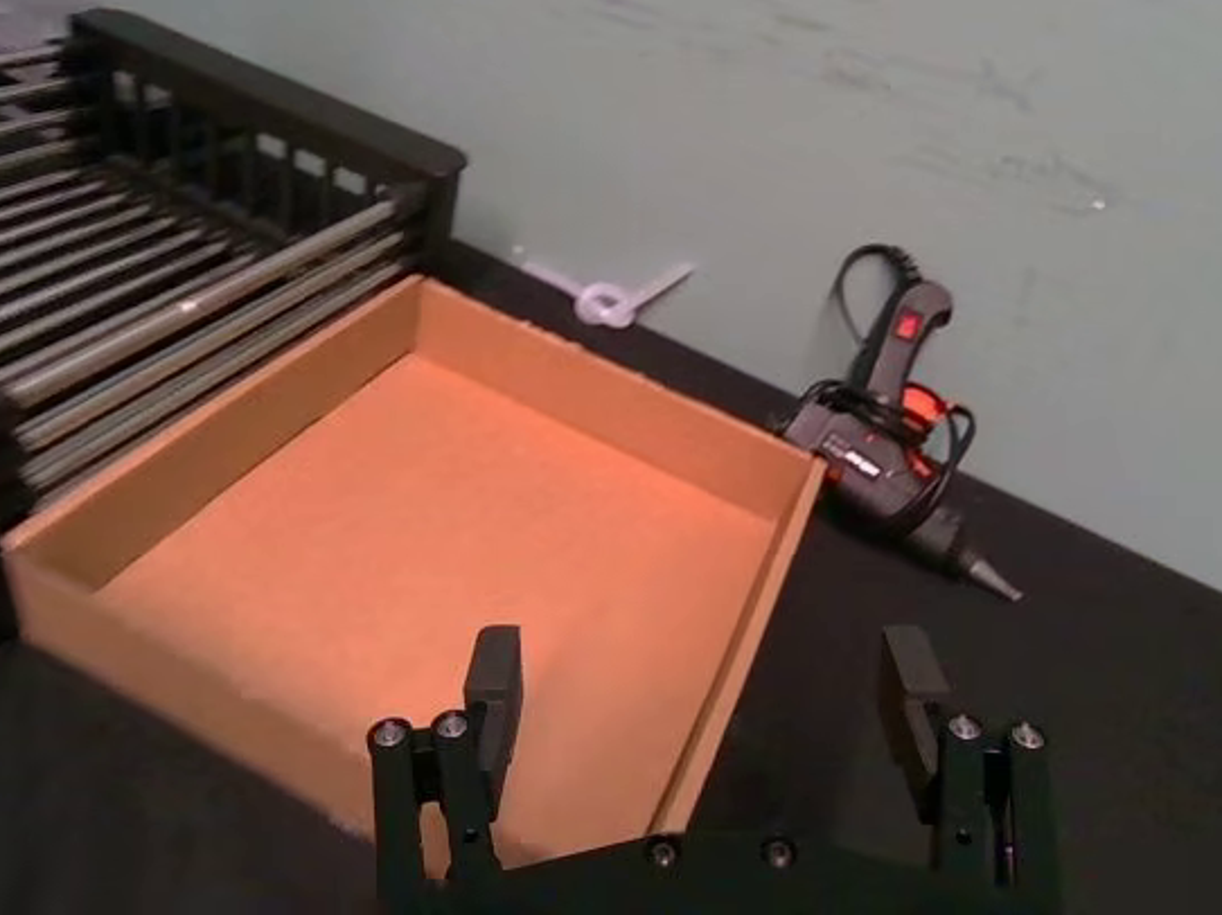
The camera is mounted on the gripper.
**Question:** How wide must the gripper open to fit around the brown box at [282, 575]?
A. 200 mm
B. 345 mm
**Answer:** A. 200 mm

